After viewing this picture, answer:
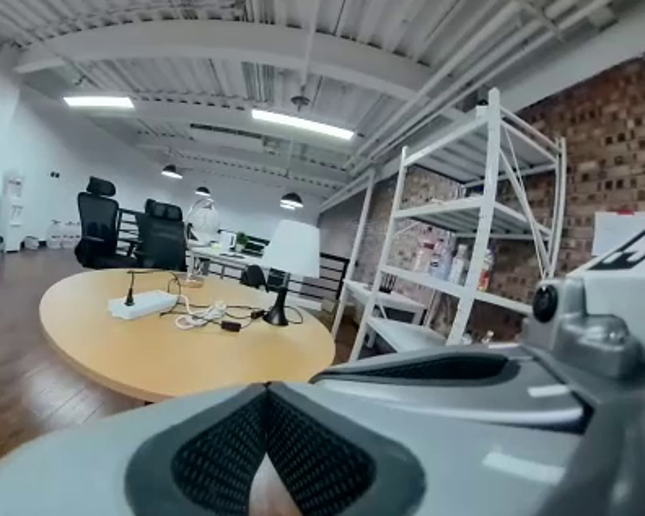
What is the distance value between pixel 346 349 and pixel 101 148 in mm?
5718

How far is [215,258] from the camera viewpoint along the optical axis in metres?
2.099

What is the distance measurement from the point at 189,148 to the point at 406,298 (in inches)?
200.32

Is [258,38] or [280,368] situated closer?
[280,368]

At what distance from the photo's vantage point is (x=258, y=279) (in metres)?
1.886

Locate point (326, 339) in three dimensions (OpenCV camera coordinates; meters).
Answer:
(0.020, 0.276, 0.818)

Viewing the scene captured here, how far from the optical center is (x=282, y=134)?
11.934 feet

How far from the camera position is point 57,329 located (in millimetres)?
325

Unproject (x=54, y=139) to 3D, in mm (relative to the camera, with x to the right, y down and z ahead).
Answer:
(-4207, -2076, 2302)

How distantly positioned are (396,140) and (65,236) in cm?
559.7

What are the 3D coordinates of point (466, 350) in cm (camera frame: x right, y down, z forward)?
(7.9, 4.8, 12.4)

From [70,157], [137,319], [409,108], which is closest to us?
[137,319]

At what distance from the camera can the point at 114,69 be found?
2125 millimetres

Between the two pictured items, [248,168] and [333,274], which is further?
[248,168]

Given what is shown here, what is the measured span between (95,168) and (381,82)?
5154 mm

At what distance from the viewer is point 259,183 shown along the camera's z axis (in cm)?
527.5

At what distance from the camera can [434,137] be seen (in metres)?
2.638

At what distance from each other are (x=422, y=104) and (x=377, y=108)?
0.903 m

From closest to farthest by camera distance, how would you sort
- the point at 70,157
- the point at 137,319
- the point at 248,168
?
the point at 137,319, the point at 70,157, the point at 248,168

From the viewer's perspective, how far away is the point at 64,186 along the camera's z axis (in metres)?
2.734

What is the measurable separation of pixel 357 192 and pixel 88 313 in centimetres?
477.9

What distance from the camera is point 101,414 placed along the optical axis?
2.509ft
